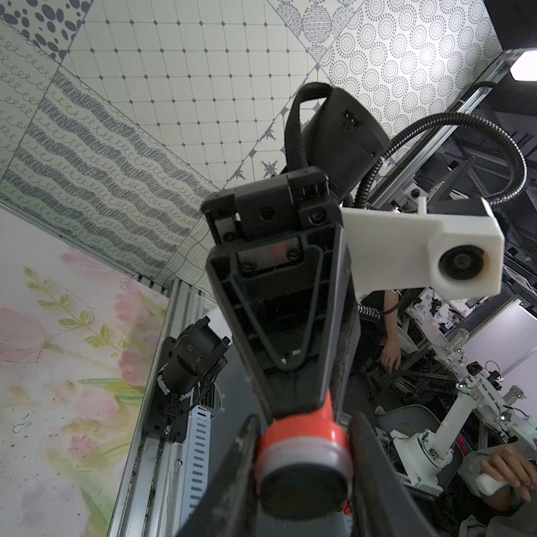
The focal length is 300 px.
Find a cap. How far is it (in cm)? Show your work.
Position in the image: (302, 487)
Endpoints: (254, 469), (349, 450)
Size in the image = sqrt((349 - 254)**2 + (469 - 450)**2) = 97 px
Actual size ~ 2.4 cm
Distance from the camera = focal length * actual size / size in the image = 300 * 2.4 / 97 = 7.4 cm
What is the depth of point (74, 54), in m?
0.556
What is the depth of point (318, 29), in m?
0.609
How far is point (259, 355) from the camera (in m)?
0.101
